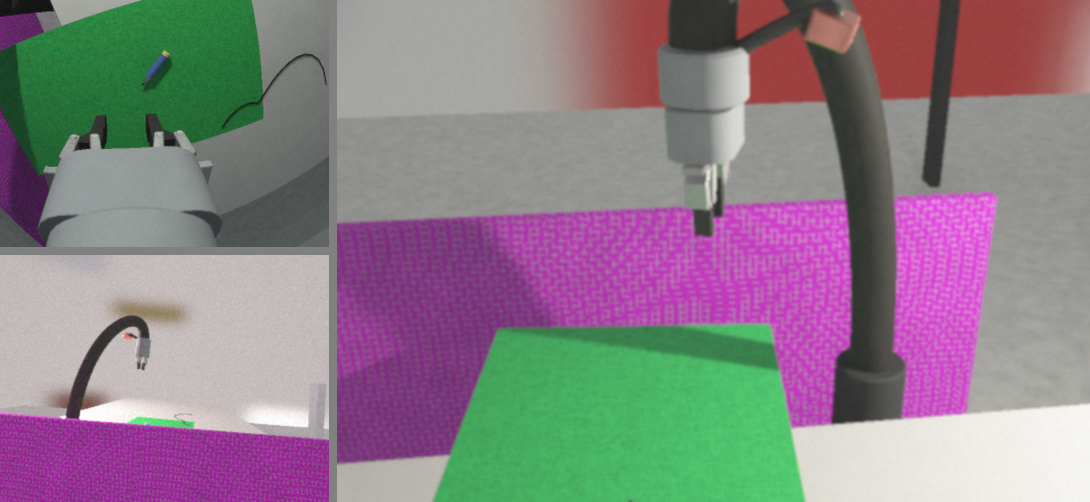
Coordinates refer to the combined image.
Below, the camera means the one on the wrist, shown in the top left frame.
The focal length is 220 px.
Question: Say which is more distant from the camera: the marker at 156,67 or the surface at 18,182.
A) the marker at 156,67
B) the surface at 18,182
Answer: B

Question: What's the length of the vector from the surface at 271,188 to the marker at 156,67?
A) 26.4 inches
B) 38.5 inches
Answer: A

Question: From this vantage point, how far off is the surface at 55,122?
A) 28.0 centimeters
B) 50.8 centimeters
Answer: B

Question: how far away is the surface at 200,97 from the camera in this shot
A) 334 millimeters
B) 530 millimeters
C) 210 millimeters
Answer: B

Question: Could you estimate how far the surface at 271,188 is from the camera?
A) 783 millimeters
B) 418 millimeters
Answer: A

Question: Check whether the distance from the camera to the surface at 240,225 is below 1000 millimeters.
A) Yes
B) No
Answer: B

